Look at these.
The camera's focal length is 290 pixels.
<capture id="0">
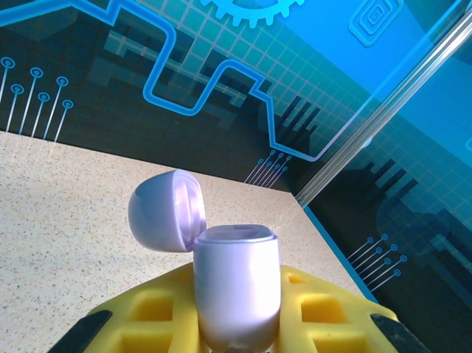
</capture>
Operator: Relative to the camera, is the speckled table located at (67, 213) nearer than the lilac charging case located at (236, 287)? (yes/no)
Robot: no
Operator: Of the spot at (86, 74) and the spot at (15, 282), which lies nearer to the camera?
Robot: the spot at (15, 282)
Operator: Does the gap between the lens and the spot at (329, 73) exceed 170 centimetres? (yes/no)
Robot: no
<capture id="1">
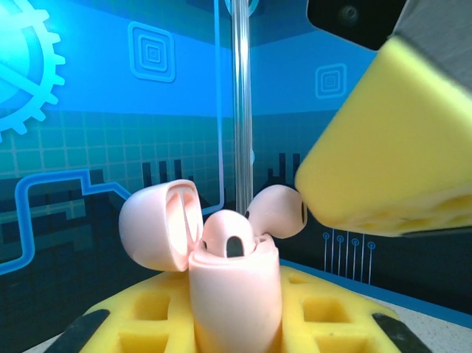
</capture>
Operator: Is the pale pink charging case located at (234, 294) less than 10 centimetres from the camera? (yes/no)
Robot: yes
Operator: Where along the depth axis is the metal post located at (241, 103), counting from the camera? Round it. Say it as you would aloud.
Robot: eighty-two centimetres
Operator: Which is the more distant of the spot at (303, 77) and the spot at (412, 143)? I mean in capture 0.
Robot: the spot at (412, 143)
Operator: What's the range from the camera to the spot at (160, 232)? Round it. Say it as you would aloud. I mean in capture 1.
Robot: six centimetres
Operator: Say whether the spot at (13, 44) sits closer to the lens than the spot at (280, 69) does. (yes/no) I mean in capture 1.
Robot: yes
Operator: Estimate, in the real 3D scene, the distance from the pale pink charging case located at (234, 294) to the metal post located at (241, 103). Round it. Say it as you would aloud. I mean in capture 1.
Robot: eighty centimetres
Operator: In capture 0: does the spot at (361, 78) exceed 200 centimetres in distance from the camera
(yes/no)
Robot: no
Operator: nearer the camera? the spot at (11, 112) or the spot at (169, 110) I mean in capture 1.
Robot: the spot at (11, 112)
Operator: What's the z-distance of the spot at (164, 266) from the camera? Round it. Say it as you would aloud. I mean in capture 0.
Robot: forty-seven centimetres
